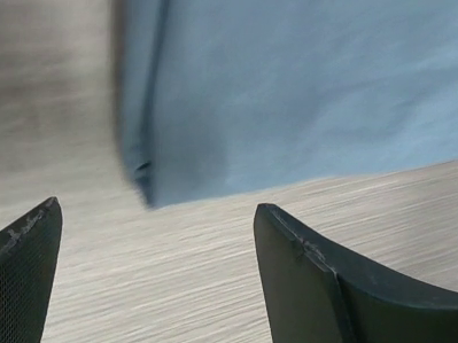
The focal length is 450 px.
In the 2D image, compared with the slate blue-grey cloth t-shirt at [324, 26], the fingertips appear lower.
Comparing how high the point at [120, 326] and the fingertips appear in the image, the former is lower.
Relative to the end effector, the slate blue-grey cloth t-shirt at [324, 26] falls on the right.
